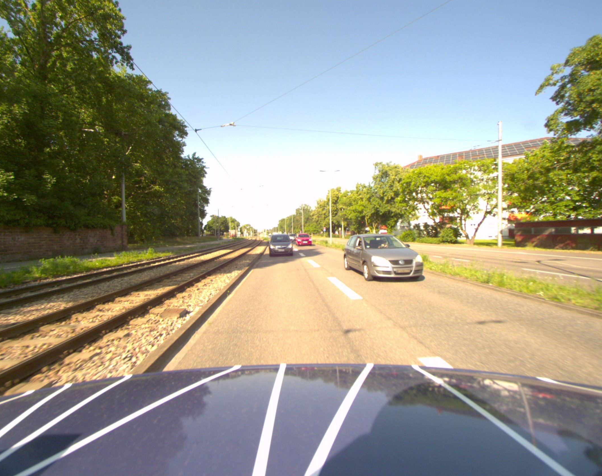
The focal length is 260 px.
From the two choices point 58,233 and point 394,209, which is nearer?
point 58,233

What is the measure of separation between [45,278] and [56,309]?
5.29 m

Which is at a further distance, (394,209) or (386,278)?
(394,209)

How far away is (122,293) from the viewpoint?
7.15 meters

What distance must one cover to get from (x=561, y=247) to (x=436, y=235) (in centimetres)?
1469

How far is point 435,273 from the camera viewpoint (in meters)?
9.37

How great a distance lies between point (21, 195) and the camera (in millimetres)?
12204

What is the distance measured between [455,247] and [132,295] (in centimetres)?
2519

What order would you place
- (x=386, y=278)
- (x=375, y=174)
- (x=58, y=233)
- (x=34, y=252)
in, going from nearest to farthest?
(x=386, y=278) → (x=34, y=252) → (x=58, y=233) → (x=375, y=174)

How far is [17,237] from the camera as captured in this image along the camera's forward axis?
12883 mm

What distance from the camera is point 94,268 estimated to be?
11.3 m

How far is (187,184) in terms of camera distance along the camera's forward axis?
2784 cm

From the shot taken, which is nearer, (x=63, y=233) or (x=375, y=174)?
(x=63, y=233)

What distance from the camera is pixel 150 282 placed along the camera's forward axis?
881 centimetres

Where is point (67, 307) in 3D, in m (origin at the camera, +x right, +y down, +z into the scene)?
(-5.47, 1.63, 5.65)

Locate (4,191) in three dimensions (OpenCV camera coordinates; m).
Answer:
(-14.94, -2.31, 11.86)

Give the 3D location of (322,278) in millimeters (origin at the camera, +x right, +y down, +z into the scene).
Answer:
(740, 1453, 9260)

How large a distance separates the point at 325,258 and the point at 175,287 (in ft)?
33.1

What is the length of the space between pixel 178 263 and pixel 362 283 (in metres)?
10.2

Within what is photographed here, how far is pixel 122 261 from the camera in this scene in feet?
45.2

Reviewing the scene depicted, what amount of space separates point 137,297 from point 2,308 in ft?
9.54

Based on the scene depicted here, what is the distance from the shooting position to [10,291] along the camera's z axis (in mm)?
7418

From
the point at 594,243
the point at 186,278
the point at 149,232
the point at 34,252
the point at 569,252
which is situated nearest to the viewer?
the point at 186,278
